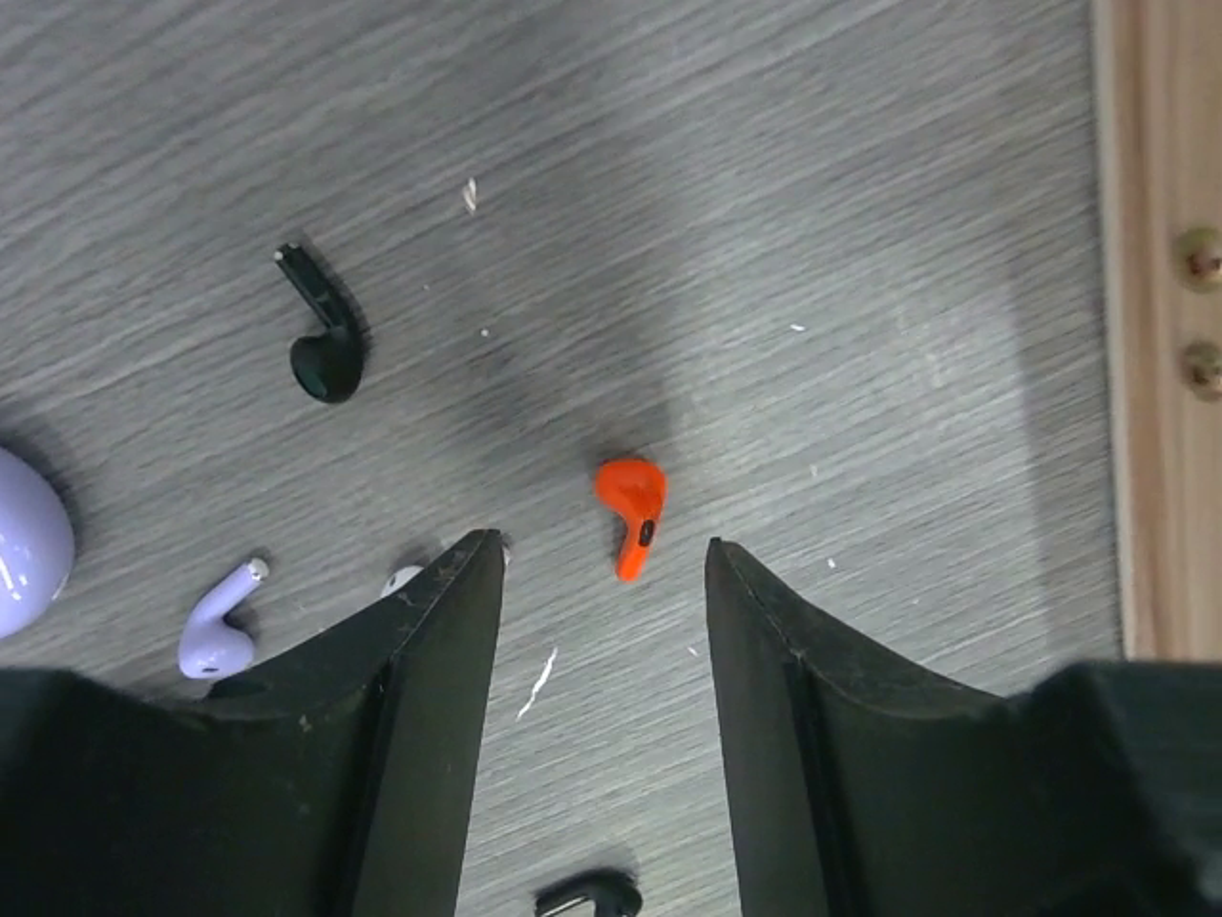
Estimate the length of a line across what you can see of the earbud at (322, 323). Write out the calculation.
True span ≈ 2.9 cm
Edges: (312, 258), (335, 401)
Span in the image = √((335 - 312)² + (401 - 258)²) = 145 px
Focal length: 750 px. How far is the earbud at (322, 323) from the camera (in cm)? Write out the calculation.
Distance = focal length · true span / span in the image = 750 · 2.9 / 145 = 15.0 cm
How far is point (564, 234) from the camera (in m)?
0.154
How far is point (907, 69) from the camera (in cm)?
14.8
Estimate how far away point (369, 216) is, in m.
0.150
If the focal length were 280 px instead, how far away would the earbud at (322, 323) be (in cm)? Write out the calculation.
Distance = focal length · true span / span in the image = 280 · 2.9 / 145 = 5.6 cm
